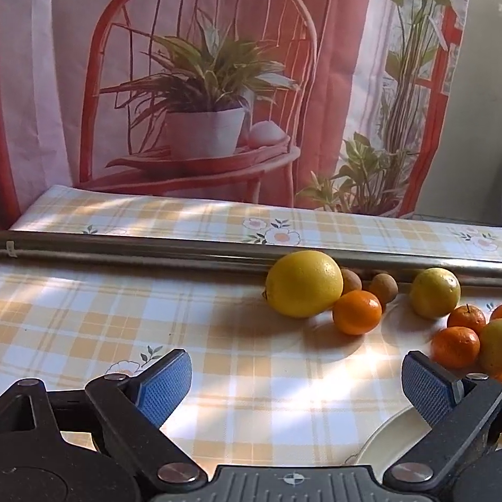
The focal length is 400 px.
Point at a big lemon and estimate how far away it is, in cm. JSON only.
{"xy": [303, 282], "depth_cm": 30.2}
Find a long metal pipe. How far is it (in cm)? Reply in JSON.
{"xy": [179, 254], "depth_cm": 34.6}
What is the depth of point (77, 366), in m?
0.25
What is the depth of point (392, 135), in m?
0.91
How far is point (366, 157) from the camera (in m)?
0.89
